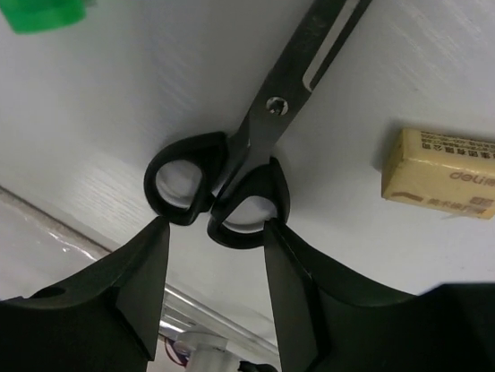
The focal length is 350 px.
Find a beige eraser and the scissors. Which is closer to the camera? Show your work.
Beige eraser: pixel (441, 172), depth ≈ 9.9 cm
Scissors: pixel (238, 168), depth ≈ 13.3 cm
Compare the depths: 9.9 < 13.3
Answer: beige eraser
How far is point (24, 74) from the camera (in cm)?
13.8
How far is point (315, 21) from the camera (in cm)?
8.9
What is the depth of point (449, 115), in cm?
9.8
